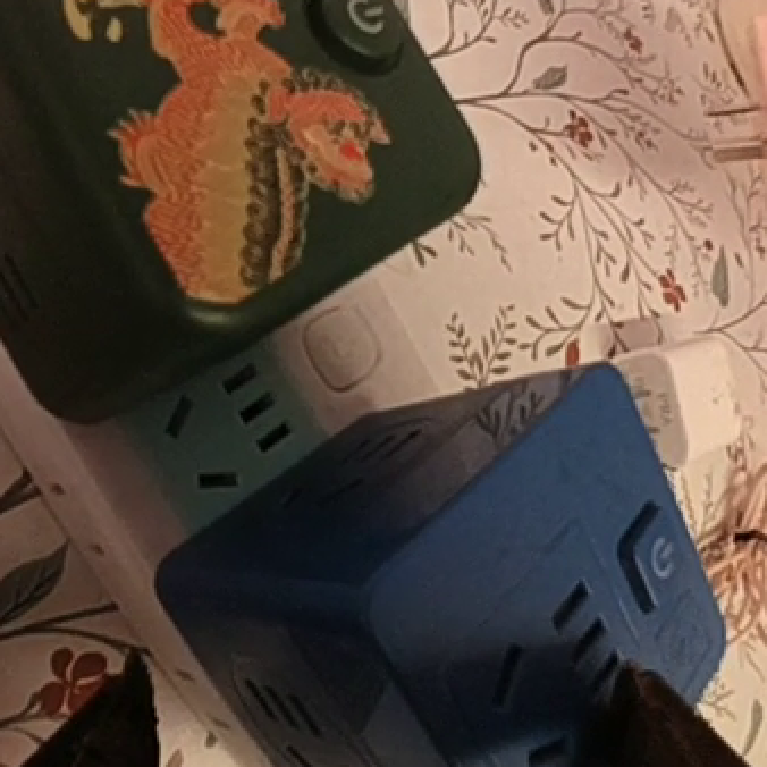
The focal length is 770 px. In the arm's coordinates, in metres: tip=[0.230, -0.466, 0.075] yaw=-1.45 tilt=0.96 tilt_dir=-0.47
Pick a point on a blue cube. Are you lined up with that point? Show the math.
Blue cube: at (418, 616)
Where the gripper would land, going straight down: (382, 715)
Error right in the image ≈ -0.009 m (as if seen from straight overhead; perspective puts the point's pixel right of the landing spot)
Error up in the image ≈ 0.015 m
Image right, in the arm's axes = (cos(yaw), sin(yaw)) = (cos(-1.45), sin(-1.45)) = (0.121, -0.993)
Image up, in the arm's axes = (-sin(yaw), cos(yaw)) = (0.993, 0.121)
Move = error right × image right + error up × image up = -0.009 × (0.121, -0.993) + 0.015 × (0.993, 0.121) = (0.014, 0.011) m
Target = tip + move = (0.230, -0.466) + (0.014, 0.011) = (0.244, -0.455) m
Length of the move = √(0.014² + 0.011²) = 0.018 m
Lined up (within 0.02 m)? 0.018 < 0.02, so yes
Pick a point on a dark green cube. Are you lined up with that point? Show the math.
Dark green cube: at (191, 119)
Where the gripper would land, going straight down: (382, 715)
Error right in the image ≈ -0.040 m
Error up in the image ≈ 0.064 m
Image right, in the arm's axes = (cos(yaw), sin(yaw)) = (cos(-1.45), sin(-1.45)) = (0.121, -0.993)
Image up, in the arm's axes = (-sin(yaw), cos(yaw)) = (0.993, 0.121)
Move = error right × image right + error up × image up = -0.040 × (0.121, -0.993) + 0.064 × (0.993, 0.121) = (0.059, 0.047) m
Target = tip + move = (0.230, -0.466) + (0.059, 0.047) = (0.289, -0.419) m
Length of the move = √(0.059² + 0.047²) = 0.075 m
Lined up (within 0.02 m)? 0.075 ≥ 0.02, so no
